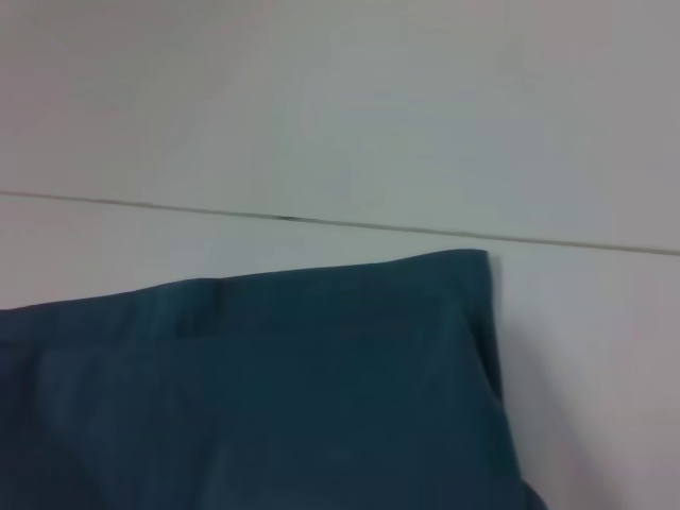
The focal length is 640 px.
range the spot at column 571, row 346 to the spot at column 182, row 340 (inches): 8.3
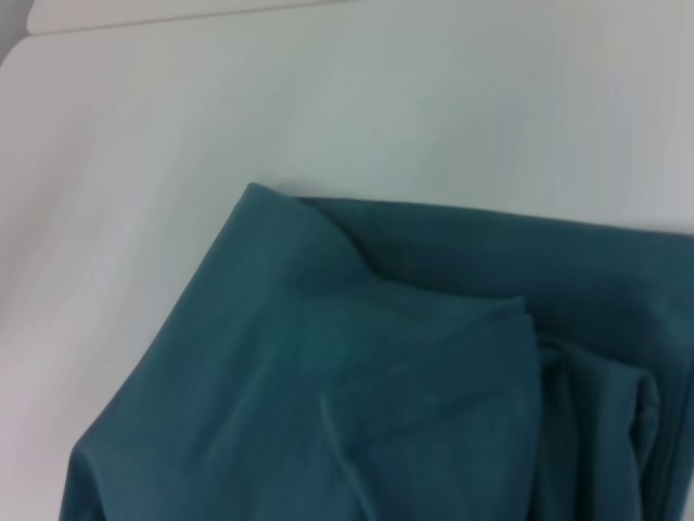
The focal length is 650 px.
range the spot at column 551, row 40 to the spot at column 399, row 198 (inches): 4.1
